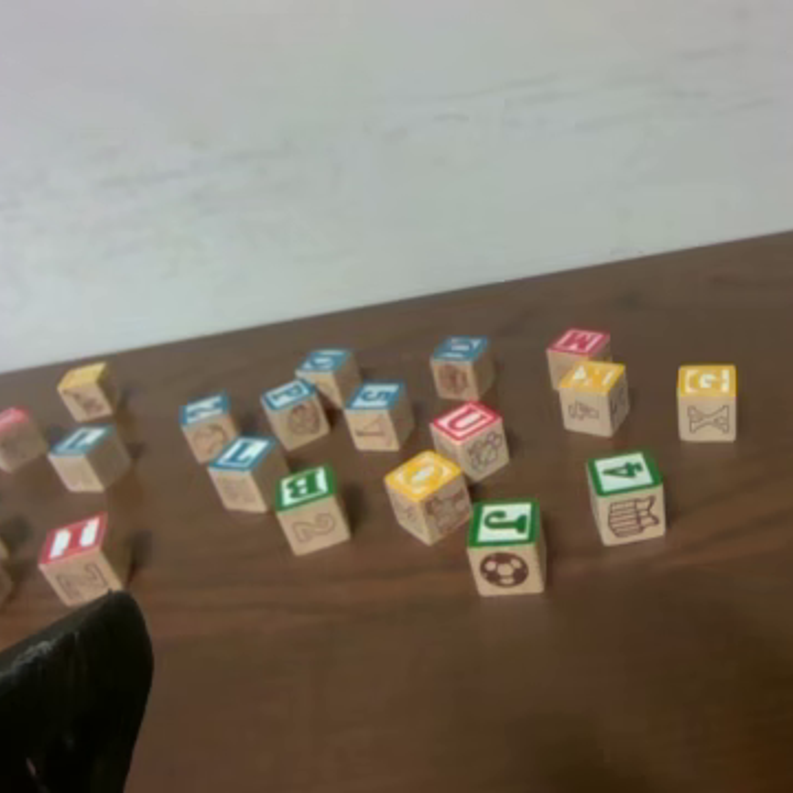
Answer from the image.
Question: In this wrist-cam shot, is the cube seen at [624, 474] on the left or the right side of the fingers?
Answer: Right.

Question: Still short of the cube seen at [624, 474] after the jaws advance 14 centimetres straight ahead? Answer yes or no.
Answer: Yes.

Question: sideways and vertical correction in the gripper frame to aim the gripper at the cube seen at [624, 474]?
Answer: 5.7 centimetres to the right, then 10.0 centimetres down.

